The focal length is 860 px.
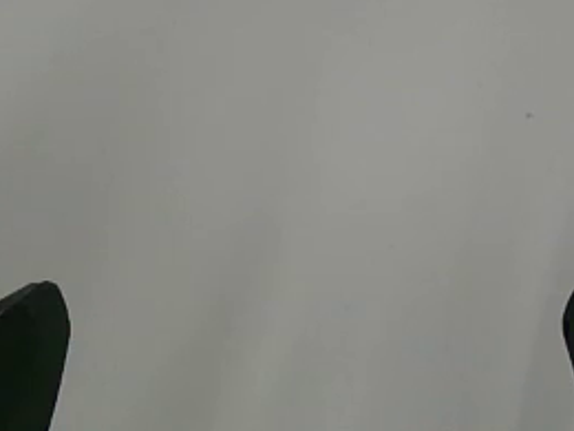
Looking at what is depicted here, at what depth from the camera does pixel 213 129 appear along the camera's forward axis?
45.8cm

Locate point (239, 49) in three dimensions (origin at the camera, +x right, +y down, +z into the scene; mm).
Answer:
(-26, -92, 477)

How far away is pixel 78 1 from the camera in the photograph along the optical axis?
0.481 m

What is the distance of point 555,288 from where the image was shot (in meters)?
0.437

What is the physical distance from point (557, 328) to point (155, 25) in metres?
0.269

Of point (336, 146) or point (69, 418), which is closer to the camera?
point (69, 418)

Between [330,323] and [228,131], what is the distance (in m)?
0.116

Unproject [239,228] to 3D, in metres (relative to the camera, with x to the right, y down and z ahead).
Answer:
(-0.023, 0.007, 0.438)

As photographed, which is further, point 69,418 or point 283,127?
point 283,127

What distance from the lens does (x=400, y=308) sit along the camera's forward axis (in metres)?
0.428

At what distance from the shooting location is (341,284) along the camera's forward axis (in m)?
0.431

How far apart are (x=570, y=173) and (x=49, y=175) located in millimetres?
276

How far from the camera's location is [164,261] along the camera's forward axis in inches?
16.88

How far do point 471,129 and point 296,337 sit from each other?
0.152m

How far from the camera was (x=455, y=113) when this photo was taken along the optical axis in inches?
18.56

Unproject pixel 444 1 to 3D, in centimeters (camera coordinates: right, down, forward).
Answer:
(9.3, -12.6, 49.9)

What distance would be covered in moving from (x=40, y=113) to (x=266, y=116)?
0.384ft

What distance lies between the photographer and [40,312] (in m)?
0.140

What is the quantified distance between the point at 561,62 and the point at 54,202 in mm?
292

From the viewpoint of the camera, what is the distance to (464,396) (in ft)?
1.357
